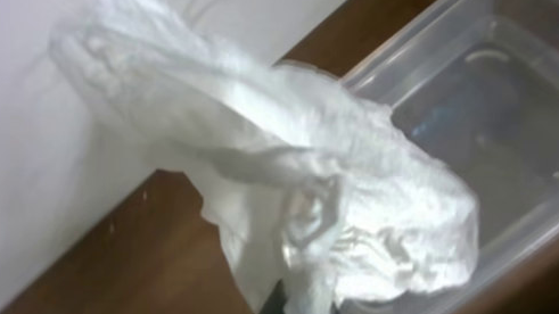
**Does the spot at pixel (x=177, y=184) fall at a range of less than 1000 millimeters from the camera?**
Yes

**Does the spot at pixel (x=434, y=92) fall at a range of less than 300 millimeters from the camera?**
No

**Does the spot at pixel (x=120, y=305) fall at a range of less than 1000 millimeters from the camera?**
Yes

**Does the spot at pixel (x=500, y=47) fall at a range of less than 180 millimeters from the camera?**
No

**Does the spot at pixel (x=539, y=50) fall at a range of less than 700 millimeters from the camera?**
Yes

